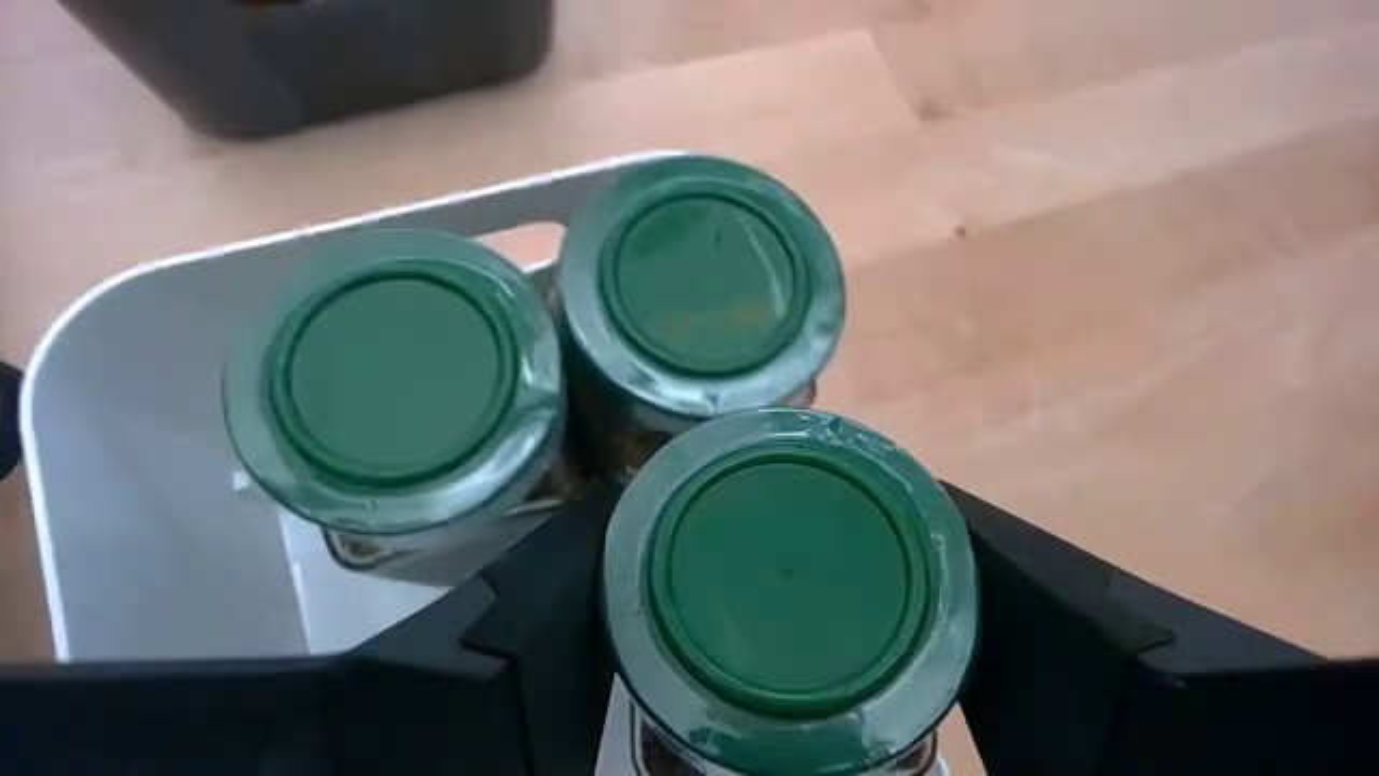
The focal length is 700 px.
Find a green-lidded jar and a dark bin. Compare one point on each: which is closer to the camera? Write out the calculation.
Green-lidded jar: at (791, 570), depth ~ 7.9 cm
Dark bin: at (261, 65), depth ~ 19.1 cm
Comparison: 7.9 < 19.1
Closer: green-lidded jar
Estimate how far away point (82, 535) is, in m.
0.112
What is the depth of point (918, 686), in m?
0.074
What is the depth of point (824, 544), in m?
0.081
